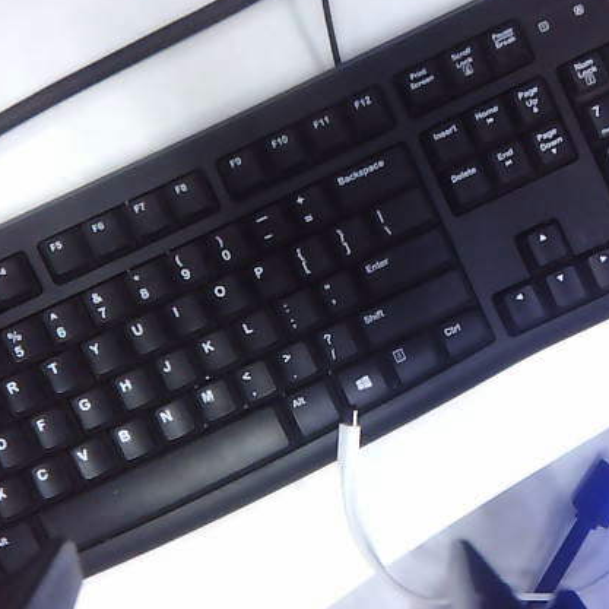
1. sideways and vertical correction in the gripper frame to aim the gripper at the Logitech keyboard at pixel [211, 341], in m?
Left by 0.04 metres / down by 0.08 metres.
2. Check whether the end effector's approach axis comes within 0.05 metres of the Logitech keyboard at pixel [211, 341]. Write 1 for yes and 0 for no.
0
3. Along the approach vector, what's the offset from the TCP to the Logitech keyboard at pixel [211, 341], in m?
Approx. 0.17 metres.
